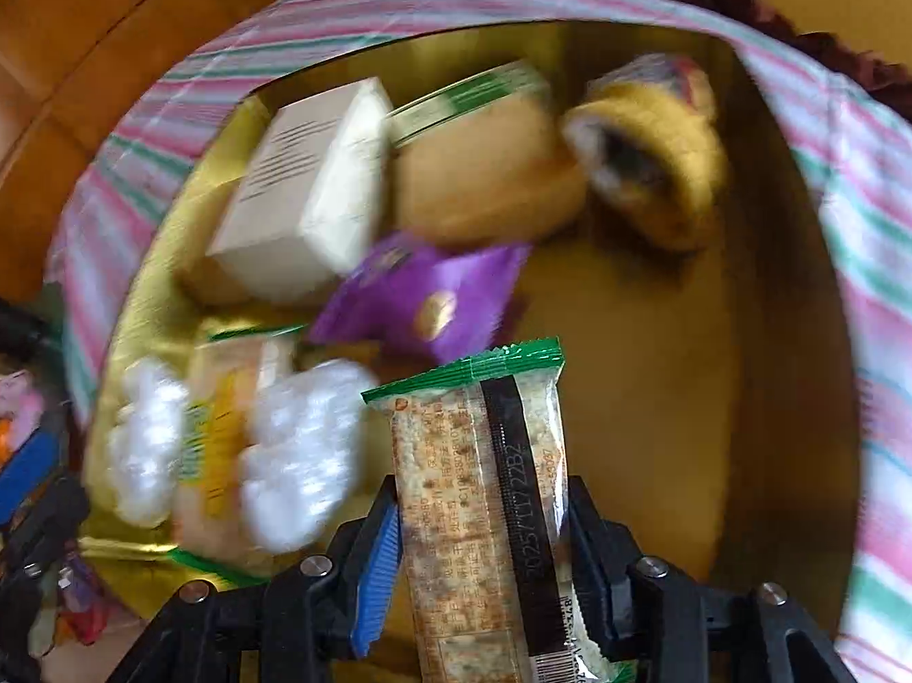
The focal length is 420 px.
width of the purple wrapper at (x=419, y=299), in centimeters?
roughly 3.5cm
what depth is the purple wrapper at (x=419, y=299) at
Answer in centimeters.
roughly 12.5cm
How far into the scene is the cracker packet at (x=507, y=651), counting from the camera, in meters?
roughly 0.088m
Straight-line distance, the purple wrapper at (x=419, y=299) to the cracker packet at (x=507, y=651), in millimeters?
roughly 102mm
